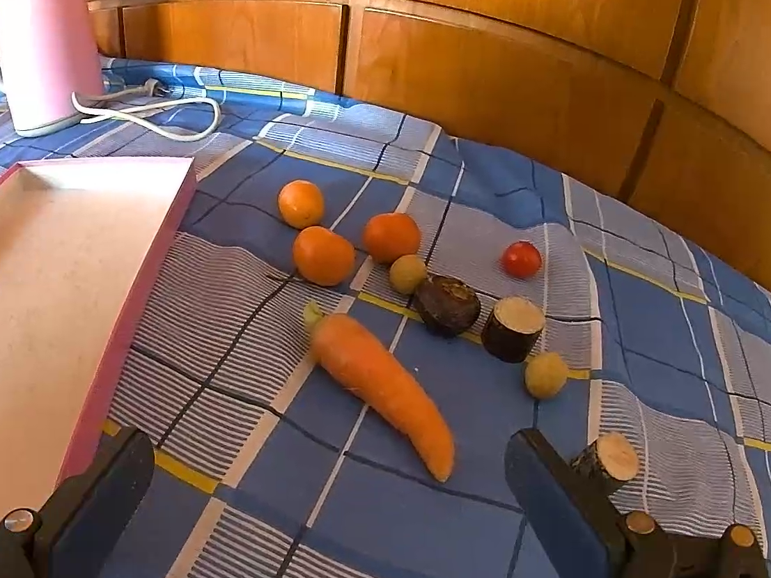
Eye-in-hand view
Q: Compare the depth of the red tomato and the blue checked cloth. Which is farther?
A: red tomato
Q: If I'm looking through this camera, how far away is the pink kettle? In meters, please.
A: 0.38
Q: 0.04 m of clearance, enough for the carrot?
A: Yes
Q: What's the camera's distance to the carrot? In meters, please.
A: 0.21
Q: Quick check: how far is the pink kettle at 49,53 from the red tomato at 521,258? In meters, please.
A: 0.57
